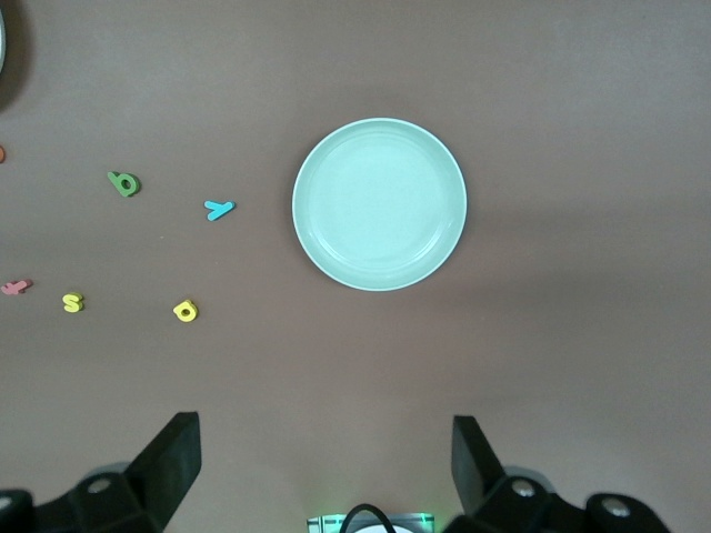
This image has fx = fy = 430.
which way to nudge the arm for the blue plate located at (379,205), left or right right
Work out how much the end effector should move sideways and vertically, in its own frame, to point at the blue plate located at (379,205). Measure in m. right by 0.039, up by 0.093
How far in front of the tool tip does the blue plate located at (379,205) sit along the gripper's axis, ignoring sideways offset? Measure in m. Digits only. 0.359
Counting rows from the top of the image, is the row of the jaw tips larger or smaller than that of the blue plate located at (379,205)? larger
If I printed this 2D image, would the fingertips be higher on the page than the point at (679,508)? yes
